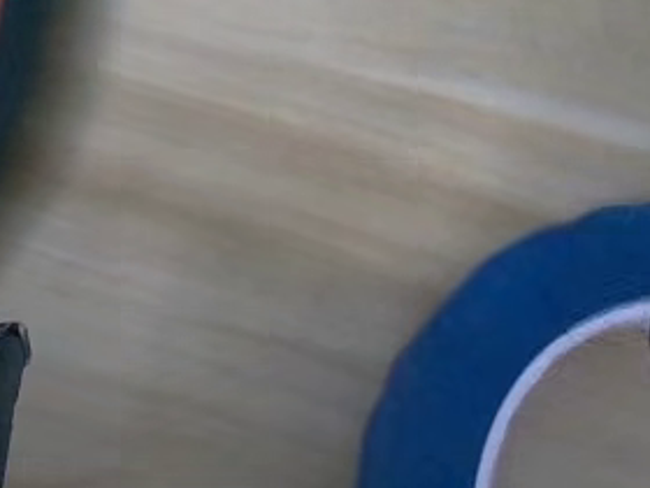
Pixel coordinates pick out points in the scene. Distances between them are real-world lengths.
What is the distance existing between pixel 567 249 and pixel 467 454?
4.0 cm

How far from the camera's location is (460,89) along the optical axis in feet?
0.55

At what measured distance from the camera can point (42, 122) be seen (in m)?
0.15

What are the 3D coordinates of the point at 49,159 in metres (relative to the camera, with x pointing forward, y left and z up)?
(0.151, 0.046, 0.014)

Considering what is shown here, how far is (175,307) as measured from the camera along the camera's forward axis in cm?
14.8

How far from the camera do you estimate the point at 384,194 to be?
16.1 cm

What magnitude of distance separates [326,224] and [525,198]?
36 millimetres

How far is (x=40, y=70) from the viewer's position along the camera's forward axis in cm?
15.5

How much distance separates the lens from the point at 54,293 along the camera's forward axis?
5.71 inches

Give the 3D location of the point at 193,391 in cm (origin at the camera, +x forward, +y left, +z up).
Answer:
(14.4, 2.1, -2.4)

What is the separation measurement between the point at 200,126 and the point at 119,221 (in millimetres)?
22

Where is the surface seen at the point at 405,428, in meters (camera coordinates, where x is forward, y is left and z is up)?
(0.146, -0.012, -0.029)

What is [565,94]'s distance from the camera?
6.77 inches

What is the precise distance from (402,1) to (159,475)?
0.10 metres

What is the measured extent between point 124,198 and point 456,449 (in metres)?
0.07

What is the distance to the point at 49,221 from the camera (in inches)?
5.82

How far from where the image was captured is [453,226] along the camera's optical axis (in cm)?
16.1

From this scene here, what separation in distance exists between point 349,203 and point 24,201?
5.5 centimetres
